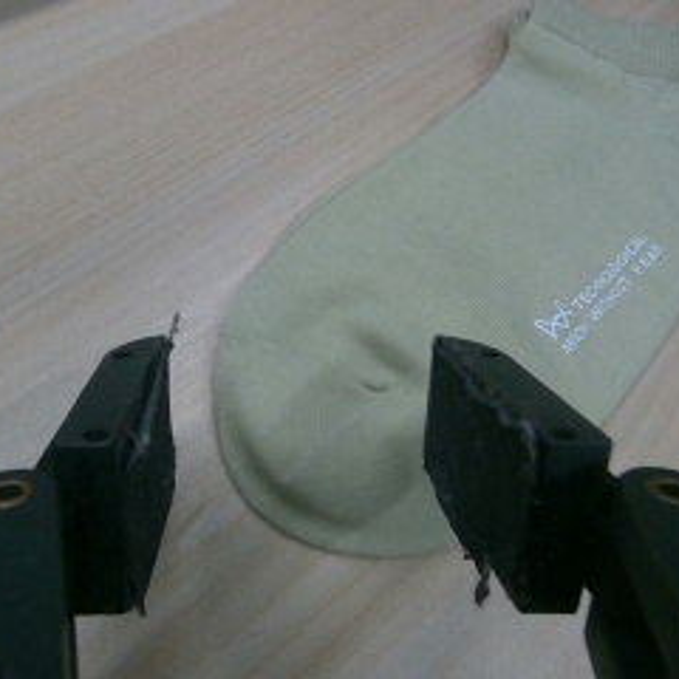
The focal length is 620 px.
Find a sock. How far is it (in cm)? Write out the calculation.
Pixel: (527, 239)
Edge pixels: (389, 158), (618, 401)
Size in pixels = sqrt((618 - 389)^2 + (401 - 158)^2) = 334 px
Physical size: about 8.1 cm
Depth = focal length * physical size / size in pixels = 620 * 8.1 / 334 = 15.0 cm
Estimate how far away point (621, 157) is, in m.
0.175
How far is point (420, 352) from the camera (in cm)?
13.7
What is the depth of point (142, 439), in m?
0.080
